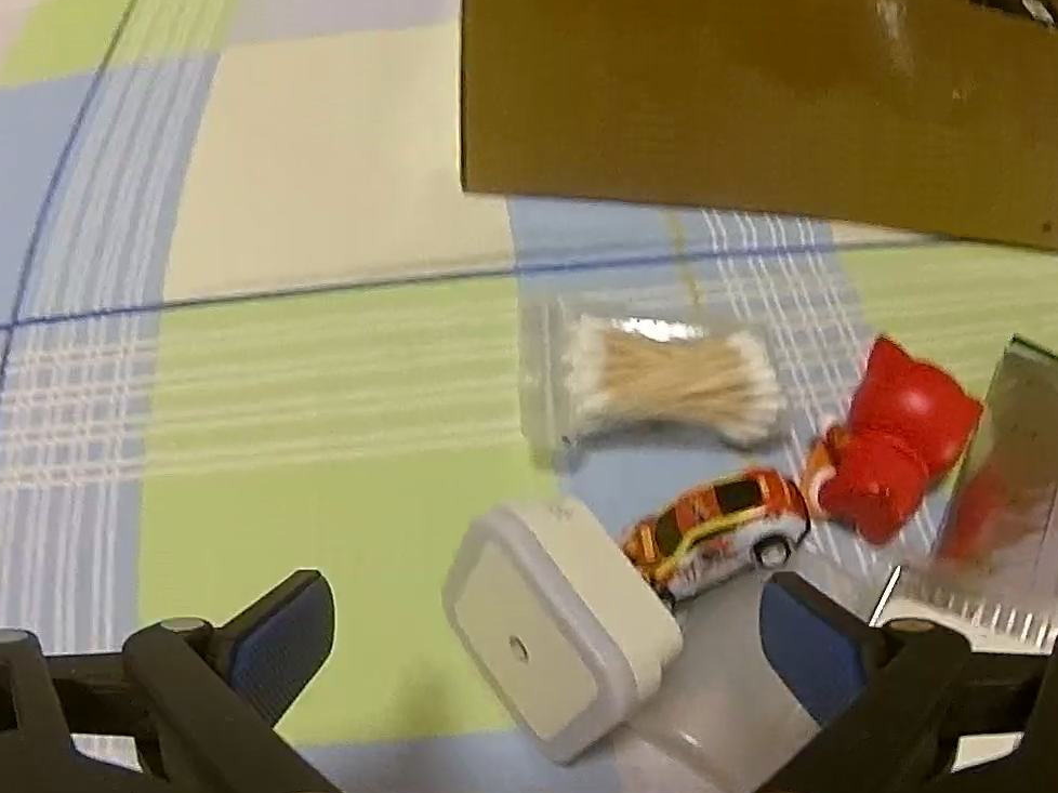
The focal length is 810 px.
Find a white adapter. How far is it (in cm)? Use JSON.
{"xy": [561, 648], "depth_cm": 18.9}
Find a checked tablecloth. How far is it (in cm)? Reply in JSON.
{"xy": [140, 372], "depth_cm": 27.7}
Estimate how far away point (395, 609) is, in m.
0.243
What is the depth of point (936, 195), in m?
0.325
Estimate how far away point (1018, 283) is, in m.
0.341
